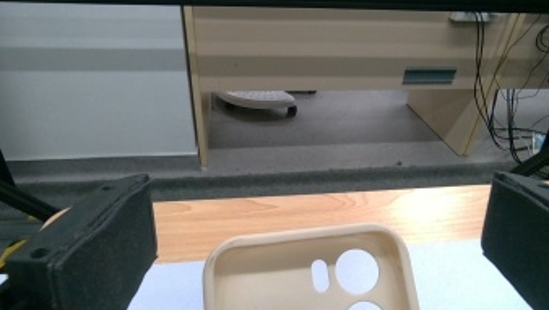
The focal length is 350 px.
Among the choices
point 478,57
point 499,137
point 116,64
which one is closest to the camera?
point 116,64

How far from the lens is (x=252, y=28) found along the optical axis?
3.988 feet

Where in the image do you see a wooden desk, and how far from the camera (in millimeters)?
(327, 51), 1290 millimeters

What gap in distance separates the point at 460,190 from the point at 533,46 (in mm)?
1357

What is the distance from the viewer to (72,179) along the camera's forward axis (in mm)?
1376

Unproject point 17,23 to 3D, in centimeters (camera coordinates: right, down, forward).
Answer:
(-78.5, -40.1, 109.4)

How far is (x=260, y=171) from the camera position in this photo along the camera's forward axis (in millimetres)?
1471

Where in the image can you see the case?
[278,307]

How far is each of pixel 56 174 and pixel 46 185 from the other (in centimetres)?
5.8

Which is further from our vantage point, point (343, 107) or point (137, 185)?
point (343, 107)

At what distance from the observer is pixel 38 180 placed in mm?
1369

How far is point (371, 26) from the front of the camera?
1.248 m

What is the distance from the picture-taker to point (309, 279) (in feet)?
0.477

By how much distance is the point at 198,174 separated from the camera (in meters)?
1.449

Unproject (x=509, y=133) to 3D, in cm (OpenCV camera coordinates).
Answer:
(107.9, -9.7, 158.9)

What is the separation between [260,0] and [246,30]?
0.365 metres

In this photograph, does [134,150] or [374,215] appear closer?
[374,215]

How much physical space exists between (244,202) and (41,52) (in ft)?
3.702

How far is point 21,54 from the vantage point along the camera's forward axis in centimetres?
114.1
